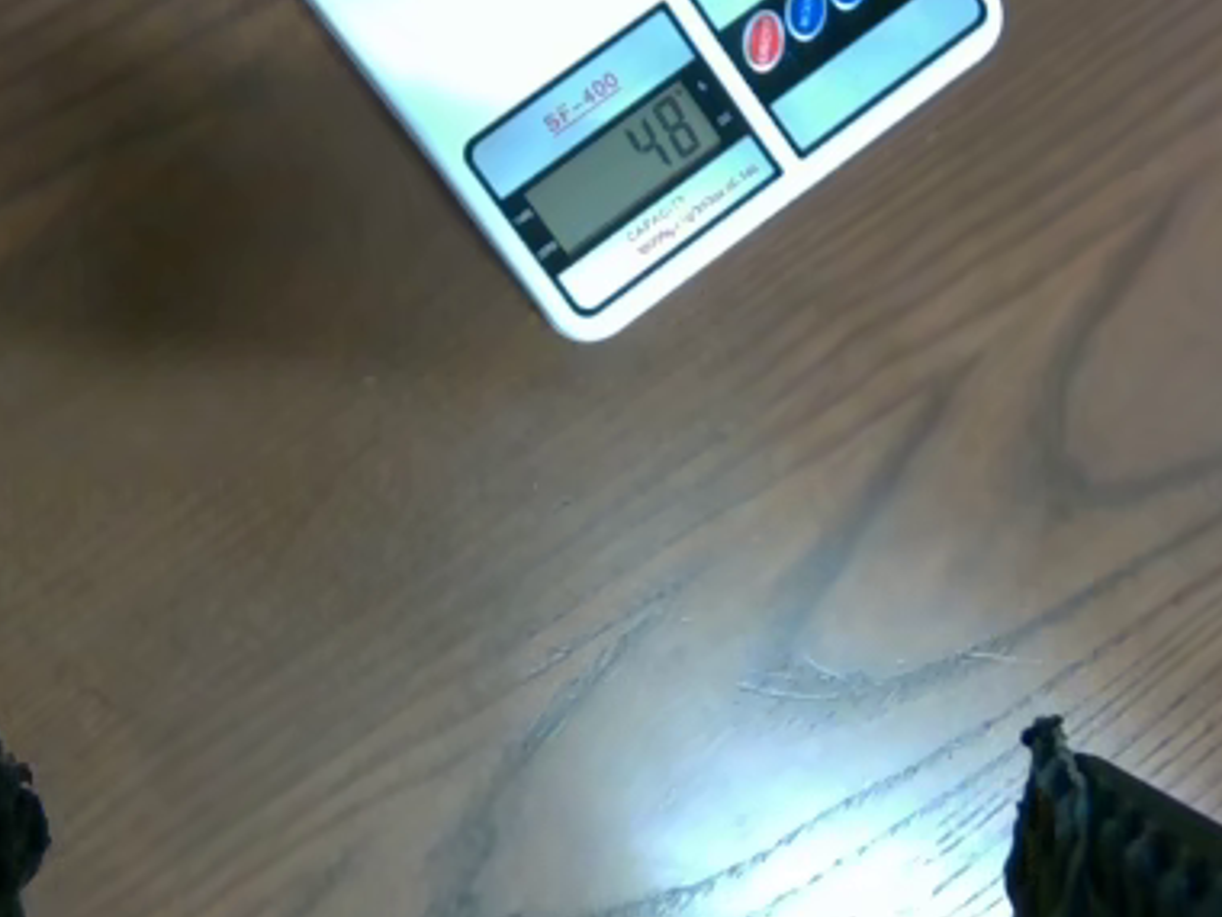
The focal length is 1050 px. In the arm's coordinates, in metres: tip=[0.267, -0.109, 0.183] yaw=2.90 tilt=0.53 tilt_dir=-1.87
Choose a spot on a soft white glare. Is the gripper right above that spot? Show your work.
Soft white glare: at (866, 867)
Where the gripper would land: (504, 620)
Gap right in the image ≈ 0.100 m
Gap up in the image ≈ -0.067 m
Image right, in the arm's axes = (cos(yaw), sin(yaw)) = (cos(2.90), sin(2.90)) = (-0.971, 0.239)
Image up, in the arm's axes = (-sin(yaw), cos(yaw)) = (-0.239, -0.971)
Move = gap right · image right + gap up · image up = 0.100 · (-0.971, 0.239) + (-0.067) · (-0.239, -0.971) = (-0.081, 0.089) m
Target = tip + move = (0.267, -0.109) + (-0.081, 0.089) = (0.186, -0.020) m
Distance to move = √((-0.081)² + 0.089²) = 0.120 m
Lined up (within 0.02 m)? 0.120 ≥ 0.02, so no
